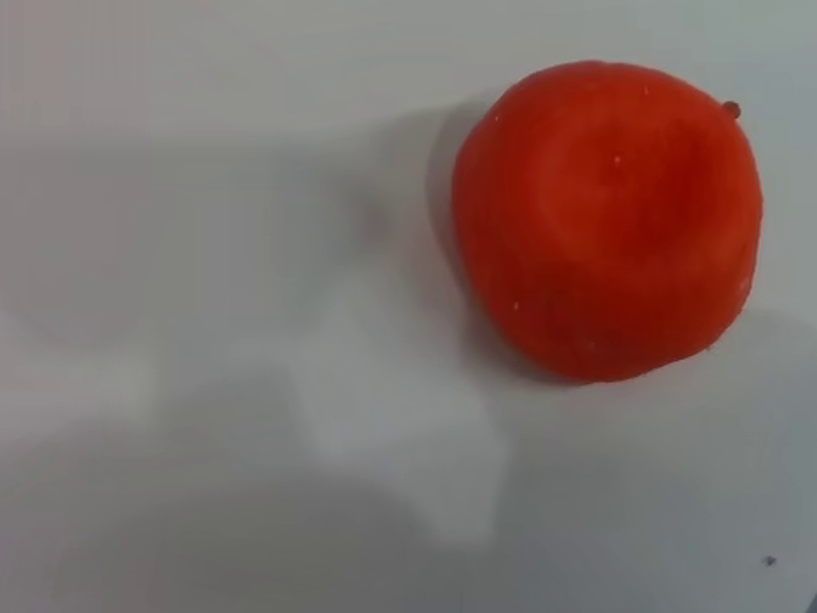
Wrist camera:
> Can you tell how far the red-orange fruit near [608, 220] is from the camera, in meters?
Somewhere near 0.26 meters.
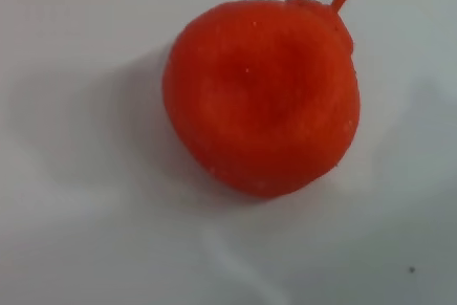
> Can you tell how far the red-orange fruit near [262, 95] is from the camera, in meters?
Somewhere near 0.25 meters.
